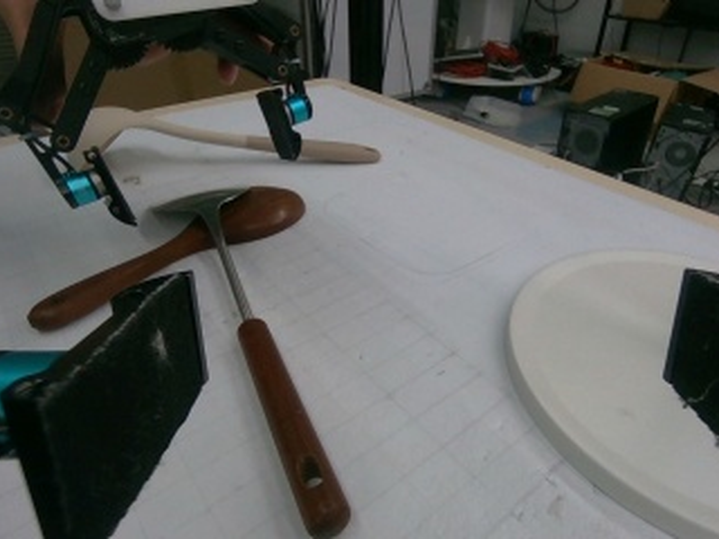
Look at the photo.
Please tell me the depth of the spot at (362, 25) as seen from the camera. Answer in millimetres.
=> About 1396 millimetres
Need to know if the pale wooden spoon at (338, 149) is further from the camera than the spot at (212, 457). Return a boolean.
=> True
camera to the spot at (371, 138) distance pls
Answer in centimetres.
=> About 55 centimetres
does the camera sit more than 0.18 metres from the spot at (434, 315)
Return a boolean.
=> True
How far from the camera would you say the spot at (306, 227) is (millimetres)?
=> About 385 millimetres
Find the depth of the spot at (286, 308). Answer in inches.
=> About 12 inches
